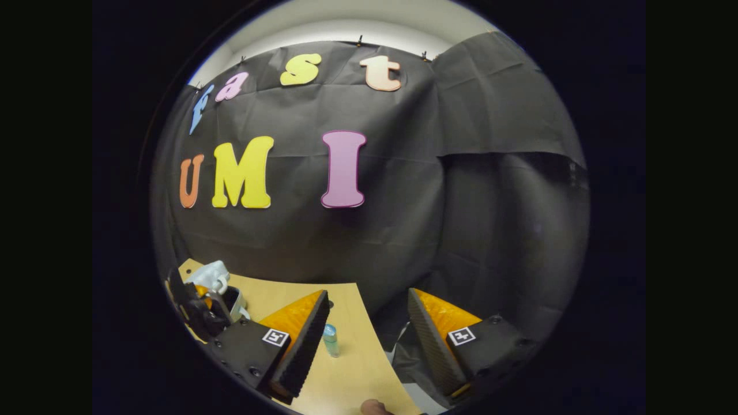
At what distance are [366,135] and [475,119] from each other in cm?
46.4

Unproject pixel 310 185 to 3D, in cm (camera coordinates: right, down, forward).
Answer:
(-20.4, -16.6, 67.0)

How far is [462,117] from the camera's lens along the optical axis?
0.62m

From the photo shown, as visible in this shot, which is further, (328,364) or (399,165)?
(399,165)

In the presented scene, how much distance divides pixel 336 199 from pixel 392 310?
73.1 cm

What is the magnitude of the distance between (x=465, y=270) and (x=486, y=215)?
27.8 cm

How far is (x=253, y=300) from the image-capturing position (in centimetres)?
59.2

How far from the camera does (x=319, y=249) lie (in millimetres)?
743

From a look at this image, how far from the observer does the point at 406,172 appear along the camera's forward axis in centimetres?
77.0

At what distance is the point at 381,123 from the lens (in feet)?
2.19

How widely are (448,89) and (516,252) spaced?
874 millimetres

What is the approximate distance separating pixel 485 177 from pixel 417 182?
0.30 meters

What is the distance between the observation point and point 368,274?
0.83 metres

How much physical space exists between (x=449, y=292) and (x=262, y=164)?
101.8cm

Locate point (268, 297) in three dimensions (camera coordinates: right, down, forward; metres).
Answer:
(-0.387, 0.327, 0.637)

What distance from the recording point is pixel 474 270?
26.46 inches

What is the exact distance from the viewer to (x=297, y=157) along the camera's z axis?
25.03 inches

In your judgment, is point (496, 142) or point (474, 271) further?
point (474, 271)

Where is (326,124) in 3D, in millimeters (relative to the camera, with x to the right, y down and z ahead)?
(-150, -443, 627)

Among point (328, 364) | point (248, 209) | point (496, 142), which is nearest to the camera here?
point (328, 364)

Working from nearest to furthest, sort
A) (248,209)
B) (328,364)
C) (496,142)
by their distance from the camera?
(328,364) < (496,142) < (248,209)

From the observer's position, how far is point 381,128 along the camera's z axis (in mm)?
674
